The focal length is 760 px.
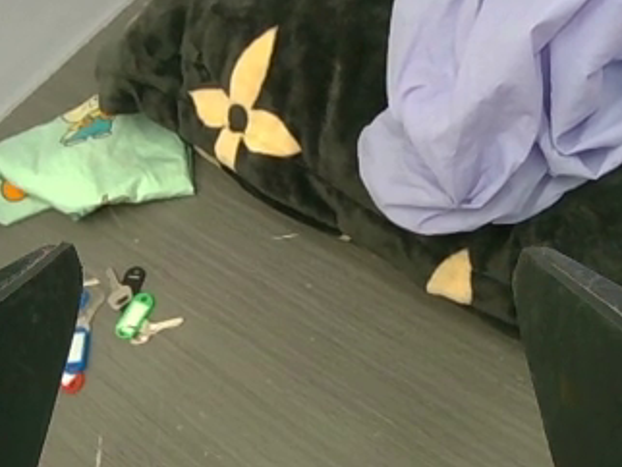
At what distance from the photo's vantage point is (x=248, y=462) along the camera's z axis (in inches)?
25.29

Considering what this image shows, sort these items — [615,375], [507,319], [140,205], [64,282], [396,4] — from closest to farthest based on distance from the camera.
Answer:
[615,375] → [64,282] → [396,4] → [507,319] → [140,205]

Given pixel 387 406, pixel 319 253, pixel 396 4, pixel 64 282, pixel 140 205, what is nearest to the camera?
pixel 64 282

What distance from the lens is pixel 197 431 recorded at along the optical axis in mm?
666

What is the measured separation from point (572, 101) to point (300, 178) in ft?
0.848

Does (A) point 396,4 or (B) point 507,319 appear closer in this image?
(A) point 396,4

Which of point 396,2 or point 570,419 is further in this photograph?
point 396,2

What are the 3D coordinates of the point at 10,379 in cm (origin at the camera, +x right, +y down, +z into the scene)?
(-4.6, 2.2, 11.8)

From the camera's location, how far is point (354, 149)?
579 millimetres

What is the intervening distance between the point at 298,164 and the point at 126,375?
10.24 inches

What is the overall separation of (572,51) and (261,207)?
423 millimetres

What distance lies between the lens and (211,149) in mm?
694

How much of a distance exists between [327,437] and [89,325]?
26.5cm

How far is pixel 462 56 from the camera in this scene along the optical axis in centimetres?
44.2

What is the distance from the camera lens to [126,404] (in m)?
0.695

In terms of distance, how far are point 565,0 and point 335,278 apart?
0.379 m

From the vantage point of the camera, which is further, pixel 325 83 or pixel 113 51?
pixel 113 51

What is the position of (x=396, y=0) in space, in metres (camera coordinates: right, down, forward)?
(0.061, -0.165, 0.526)

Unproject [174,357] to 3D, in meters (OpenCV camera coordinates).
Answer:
(-0.125, 0.114, 0.709)

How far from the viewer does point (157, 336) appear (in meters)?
0.724

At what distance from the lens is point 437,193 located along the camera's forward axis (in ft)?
1.563

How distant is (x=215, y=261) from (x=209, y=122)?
145 mm

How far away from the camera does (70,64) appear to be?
0.973m
